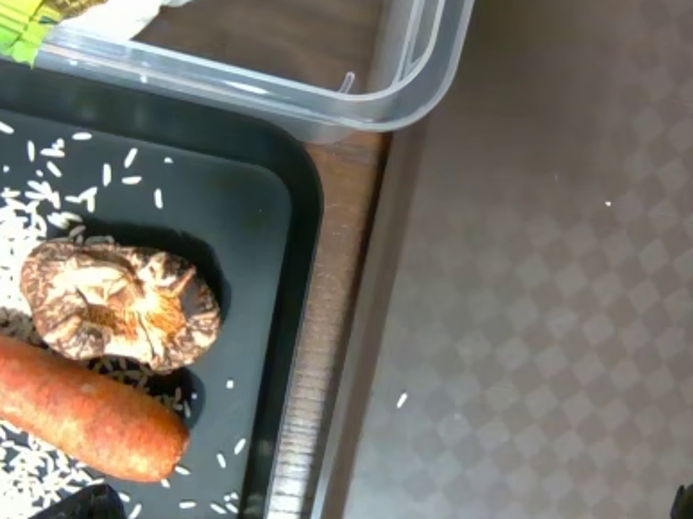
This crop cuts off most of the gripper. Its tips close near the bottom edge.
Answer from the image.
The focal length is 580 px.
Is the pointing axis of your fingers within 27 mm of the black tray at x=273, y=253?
nope
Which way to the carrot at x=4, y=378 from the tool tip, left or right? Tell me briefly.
That's left.
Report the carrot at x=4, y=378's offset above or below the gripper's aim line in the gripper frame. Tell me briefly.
You'd move 32 mm down.
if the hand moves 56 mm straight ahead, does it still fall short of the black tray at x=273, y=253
yep
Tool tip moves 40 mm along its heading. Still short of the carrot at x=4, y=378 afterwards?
yep
